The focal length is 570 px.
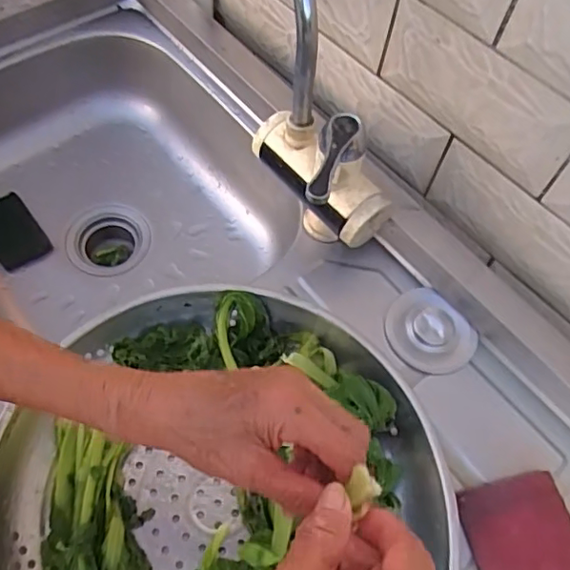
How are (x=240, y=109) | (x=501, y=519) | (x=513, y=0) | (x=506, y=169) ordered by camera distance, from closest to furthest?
(x=513, y=0) < (x=501, y=519) < (x=506, y=169) < (x=240, y=109)

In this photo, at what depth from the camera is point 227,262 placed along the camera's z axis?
0.733 meters

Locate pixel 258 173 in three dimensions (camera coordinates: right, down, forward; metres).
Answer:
(-0.035, -0.144, 0.722)

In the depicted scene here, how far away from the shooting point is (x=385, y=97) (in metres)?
0.609

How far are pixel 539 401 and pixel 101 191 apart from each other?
593 mm

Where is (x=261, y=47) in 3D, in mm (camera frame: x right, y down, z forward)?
(-31, -308, 722)

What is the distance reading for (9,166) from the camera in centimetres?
75.4

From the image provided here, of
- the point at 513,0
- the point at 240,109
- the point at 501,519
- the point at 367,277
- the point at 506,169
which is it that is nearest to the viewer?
the point at 513,0

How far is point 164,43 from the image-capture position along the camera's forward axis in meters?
0.735

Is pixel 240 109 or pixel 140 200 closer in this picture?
pixel 240 109

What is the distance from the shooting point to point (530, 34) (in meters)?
0.441

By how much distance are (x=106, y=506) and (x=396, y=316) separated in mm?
311

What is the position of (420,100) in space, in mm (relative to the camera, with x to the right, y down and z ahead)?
(134, -185, 572)

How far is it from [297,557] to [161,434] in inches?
3.62

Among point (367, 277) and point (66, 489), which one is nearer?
point (66, 489)

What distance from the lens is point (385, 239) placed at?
0.586 meters

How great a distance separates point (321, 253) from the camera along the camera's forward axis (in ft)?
1.969

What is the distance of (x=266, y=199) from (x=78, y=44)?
1.072 feet

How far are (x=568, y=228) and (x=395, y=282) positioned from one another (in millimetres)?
161

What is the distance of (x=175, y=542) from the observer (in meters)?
0.450

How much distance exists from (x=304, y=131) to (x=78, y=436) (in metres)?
0.329

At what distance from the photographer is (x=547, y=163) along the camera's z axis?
0.499 m

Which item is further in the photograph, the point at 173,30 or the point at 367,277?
the point at 173,30
